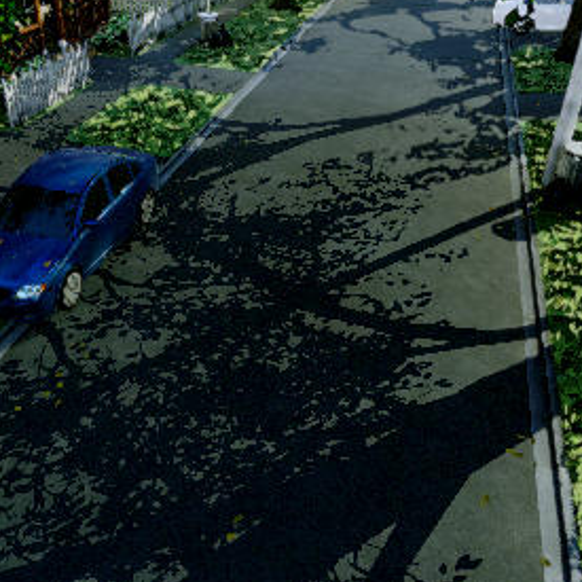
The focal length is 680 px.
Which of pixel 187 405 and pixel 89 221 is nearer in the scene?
pixel 187 405

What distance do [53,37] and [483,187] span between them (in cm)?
1456

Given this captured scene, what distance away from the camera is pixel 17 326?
920 centimetres

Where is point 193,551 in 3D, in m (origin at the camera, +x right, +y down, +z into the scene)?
(-0.96, 2.47, 6.43)

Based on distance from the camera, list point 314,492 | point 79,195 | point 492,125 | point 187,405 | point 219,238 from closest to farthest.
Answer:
1. point 314,492
2. point 187,405
3. point 79,195
4. point 219,238
5. point 492,125

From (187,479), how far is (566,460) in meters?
4.06

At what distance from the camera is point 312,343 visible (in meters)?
9.23

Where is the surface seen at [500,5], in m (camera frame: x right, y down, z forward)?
(6.98, -9.83, 24.16)

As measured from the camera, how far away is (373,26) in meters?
25.5

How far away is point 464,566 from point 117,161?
7.62 m

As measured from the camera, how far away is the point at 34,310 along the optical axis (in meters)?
8.81

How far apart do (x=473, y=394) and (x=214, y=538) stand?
373 centimetres

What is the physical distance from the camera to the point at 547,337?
31.6 ft

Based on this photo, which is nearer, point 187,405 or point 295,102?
point 187,405

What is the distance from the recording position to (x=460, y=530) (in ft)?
22.7

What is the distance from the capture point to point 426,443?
786 cm

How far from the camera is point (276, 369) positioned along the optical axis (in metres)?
8.74

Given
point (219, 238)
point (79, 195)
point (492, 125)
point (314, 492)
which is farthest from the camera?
point (492, 125)

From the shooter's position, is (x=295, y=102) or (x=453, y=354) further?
(x=295, y=102)

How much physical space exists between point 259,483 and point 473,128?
11.9 meters

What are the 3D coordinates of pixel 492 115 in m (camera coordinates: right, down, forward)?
(4.79, -4.34, 17.35)

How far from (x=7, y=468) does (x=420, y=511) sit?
14.3 feet

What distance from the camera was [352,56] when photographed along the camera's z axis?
21859 millimetres
